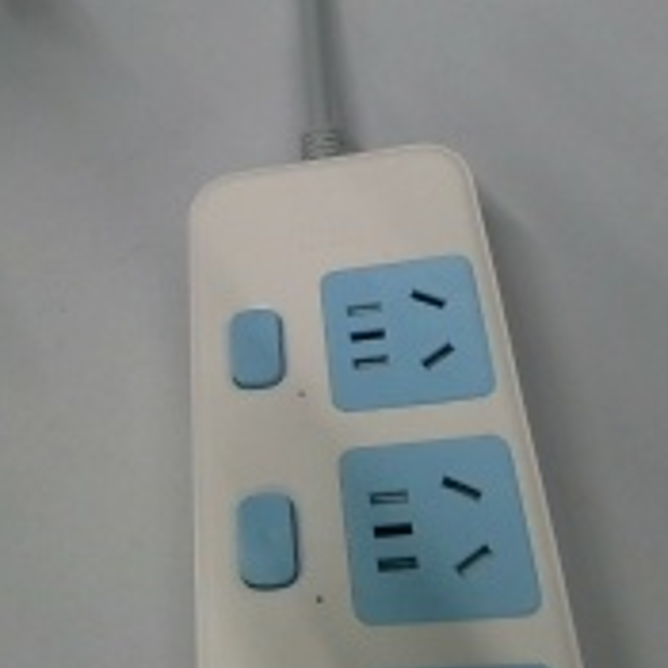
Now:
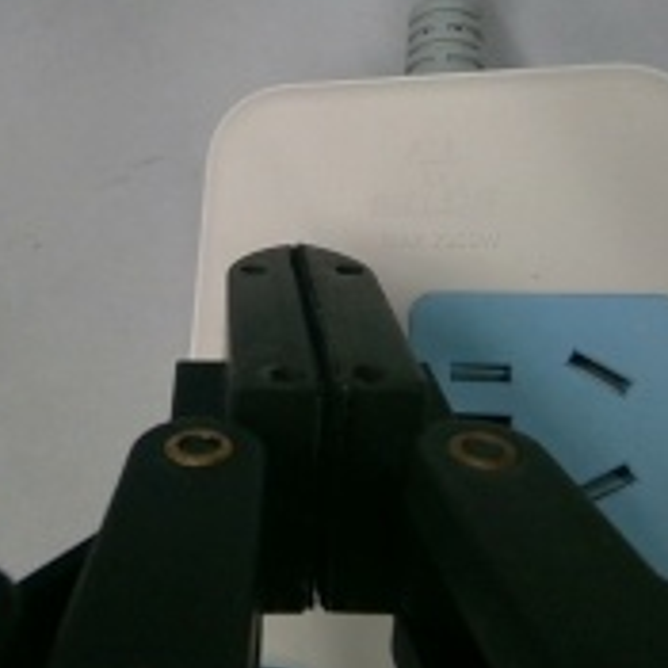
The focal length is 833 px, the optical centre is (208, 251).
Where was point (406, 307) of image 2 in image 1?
[318, 280]
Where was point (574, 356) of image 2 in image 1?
[413, 293]
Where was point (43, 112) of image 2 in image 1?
[60, 227]
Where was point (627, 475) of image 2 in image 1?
[450, 348]
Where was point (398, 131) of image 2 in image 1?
[300, 191]
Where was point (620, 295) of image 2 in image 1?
[433, 258]
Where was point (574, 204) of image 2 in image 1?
[402, 216]
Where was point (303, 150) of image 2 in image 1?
[246, 208]
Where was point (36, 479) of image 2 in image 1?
[76, 465]
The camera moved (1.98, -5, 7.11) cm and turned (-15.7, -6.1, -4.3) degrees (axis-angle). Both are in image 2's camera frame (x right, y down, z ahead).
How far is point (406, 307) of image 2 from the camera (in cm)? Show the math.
Same point in image 1: (318, 280)
Lens distortion: small
Corrected for the turn = (318, 280) rotated by (15.7, 6.1, 4.3) degrees = (421, 58)
Parallax in y = 58 - 307 = -249 px
Pixels from centre = 58 - 251 = -193 px
Depth = (focal length × move down - pixels from centre × move ahead) / parallax = (833 × (-5) - (-193) × 7.11) / (-249) = (-4165 - (-1372.23)) / (-249) = -2792.77 / (-249) = 11.2 cm
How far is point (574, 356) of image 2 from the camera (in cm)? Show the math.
Same point in image 1: (413, 293)
Lens distortion: small
Corrected for the turn = (413, 293) rotated by (15.7, 6.1, 4.3) degrees = (521, 79)
Parallax in y = 79 - 356 = -277 px
Pixels from centre = 79 - 251 = -172 px
Depth = (focal length × move down - pixels from centre × move ahead) / parallax = (833 × (-5) - (-172) × 7.11) / (-277) = (-4165 - (-1222.92)) / (-277) = -2942.08 / (-277) = 10.6 cm
